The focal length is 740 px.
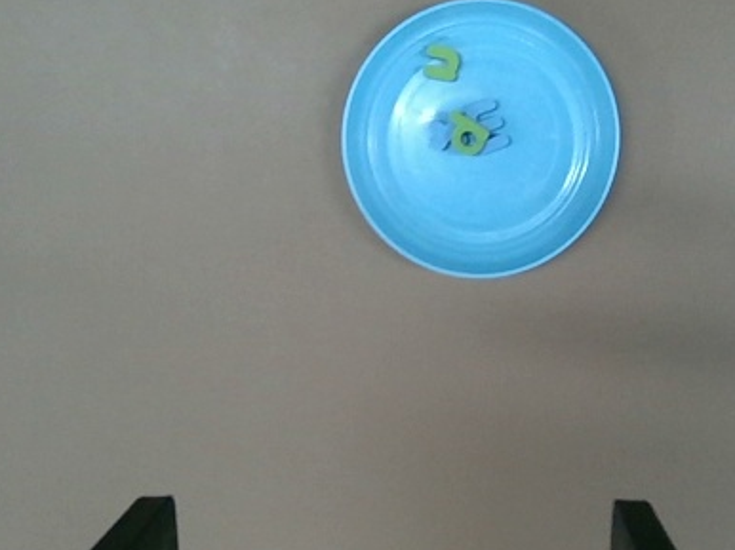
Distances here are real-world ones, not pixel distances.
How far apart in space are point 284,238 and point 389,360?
12.6 cm

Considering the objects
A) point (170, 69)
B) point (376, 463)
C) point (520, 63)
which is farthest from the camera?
point (376, 463)

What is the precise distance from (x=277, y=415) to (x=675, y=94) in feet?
1.304

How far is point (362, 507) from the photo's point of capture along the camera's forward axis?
61.5 centimetres

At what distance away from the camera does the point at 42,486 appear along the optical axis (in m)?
0.645

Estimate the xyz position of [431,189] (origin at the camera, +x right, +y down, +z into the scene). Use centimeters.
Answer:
(4.9, -6.4, 55.3)

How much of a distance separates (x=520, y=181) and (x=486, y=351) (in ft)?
0.446

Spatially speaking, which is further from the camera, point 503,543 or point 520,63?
point 503,543

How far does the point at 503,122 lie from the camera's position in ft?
1.756

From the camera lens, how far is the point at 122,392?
62.0 centimetres

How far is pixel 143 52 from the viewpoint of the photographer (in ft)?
1.853

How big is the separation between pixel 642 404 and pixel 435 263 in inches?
8.01

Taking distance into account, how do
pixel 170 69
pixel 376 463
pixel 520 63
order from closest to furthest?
pixel 520 63 → pixel 170 69 → pixel 376 463

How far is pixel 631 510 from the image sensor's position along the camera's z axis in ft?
0.460

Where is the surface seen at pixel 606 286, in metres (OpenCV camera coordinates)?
(0.185, 0.009, 0.556)

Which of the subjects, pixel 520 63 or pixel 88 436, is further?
pixel 88 436

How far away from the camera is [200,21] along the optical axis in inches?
21.85

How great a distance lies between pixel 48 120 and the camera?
1.915ft

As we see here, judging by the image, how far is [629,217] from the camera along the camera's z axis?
54.4 cm

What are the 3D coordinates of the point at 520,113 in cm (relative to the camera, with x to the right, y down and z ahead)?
(11.3, -11.9, 53.3)

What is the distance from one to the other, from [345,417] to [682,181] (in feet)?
1.055

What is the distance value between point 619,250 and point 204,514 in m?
0.403

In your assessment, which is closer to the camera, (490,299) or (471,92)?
(471,92)
